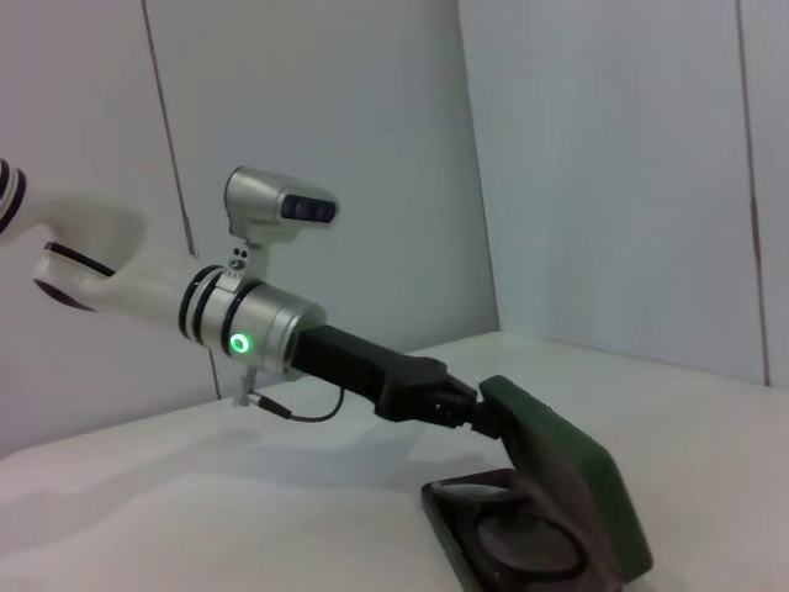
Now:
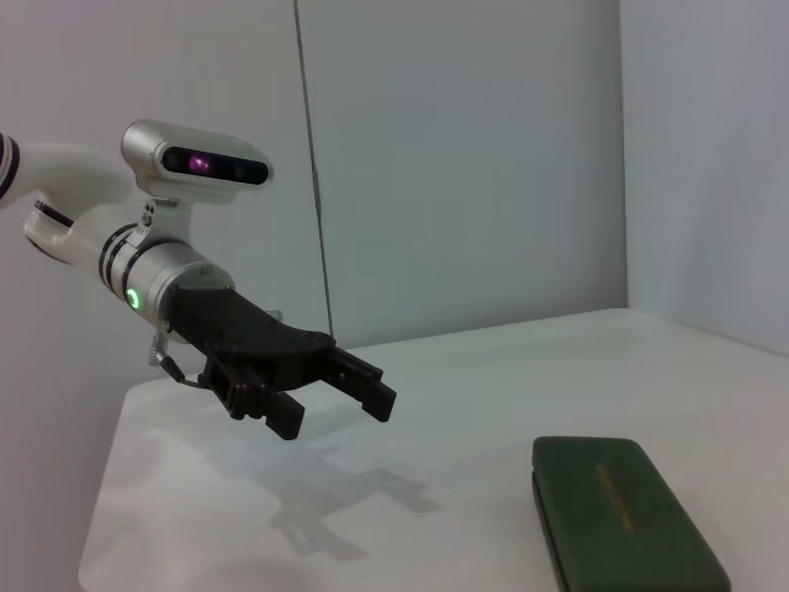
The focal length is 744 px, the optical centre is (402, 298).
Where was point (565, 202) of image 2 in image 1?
[434, 237]
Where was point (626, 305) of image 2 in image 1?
[499, 327]
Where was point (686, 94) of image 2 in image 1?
[531, 129]
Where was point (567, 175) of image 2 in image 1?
[433, 211]
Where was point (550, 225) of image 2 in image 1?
[422, 259]
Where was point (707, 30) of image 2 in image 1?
[543, 70]
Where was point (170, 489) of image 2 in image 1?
[58, 555]
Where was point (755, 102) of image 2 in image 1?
[591, 132]
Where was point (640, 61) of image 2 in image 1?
[488, 102]
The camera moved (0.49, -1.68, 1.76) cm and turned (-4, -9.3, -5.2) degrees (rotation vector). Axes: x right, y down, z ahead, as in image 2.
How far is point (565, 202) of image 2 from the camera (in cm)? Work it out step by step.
Match in image 1: (434, 237)
Lens distortion: small
With the camera's turn undone = (434, 237) rotated by (4, 9.3, 5.2) degrees = (566, 191)
Disparity in y = 191 - 202 = -11 px
Pixels from centre = 191 - 298 = -107 px
Depth = (focal length × move down - pixels from centre × move ahead) / disparity = (744 × (-1.68) - (-107) × 1.76) / (-11) = (-1249.92 - (-188.32)) / (-11) = -1061.6 / (-11) = 96.5 cm
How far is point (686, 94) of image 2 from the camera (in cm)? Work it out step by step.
Match in image 1: (531, 129)
Lens distortion: small
With the camera's turn undone = (531, 129) rotated by (4, 9.3, 5.2) degrees = (682, 83)
Disparity in y = 83 - 94 = -11 px
Pixels from centre = 83 - 298 = -215 px
Depth = (focal length × move down - pixels from centre × move ahead) / disparity = (744 × (-1.68) - (-215) × 1.76) / (-11) = (-1249.92 - (-378.4)) / (-11) = -871.52 / (-11) = 79.2 cm
